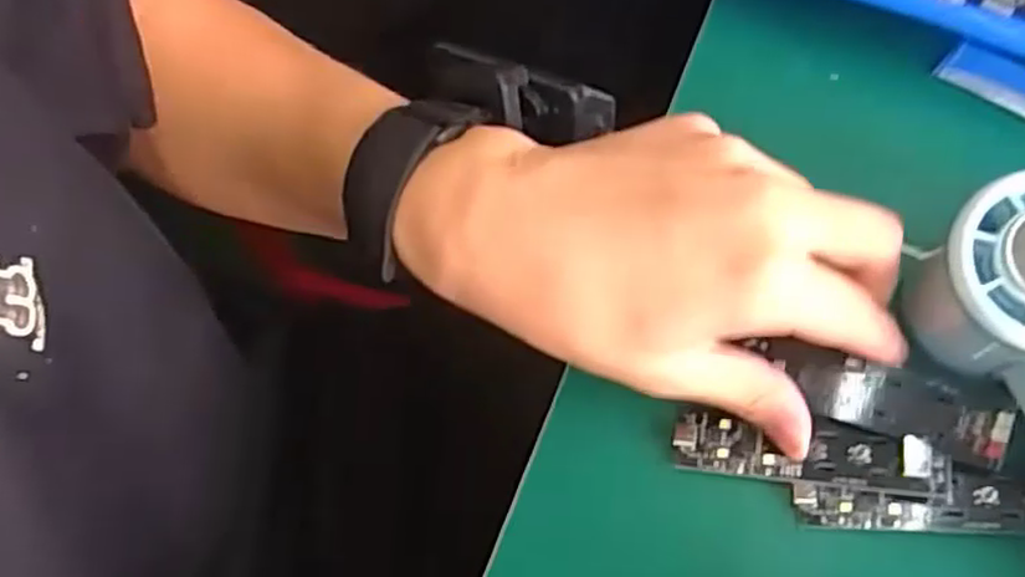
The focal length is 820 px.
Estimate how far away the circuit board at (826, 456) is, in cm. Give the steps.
Endpoints: (671, 434), (949, 470)
Real size ~ 9.7 cm
Size in pixels = sqrt((949 - 671)**2 + (470 - 434)**2) = 280 px
Distance = focal length * real size / size in pixels = 820 * 9.7 / 280 = 28.4 cm
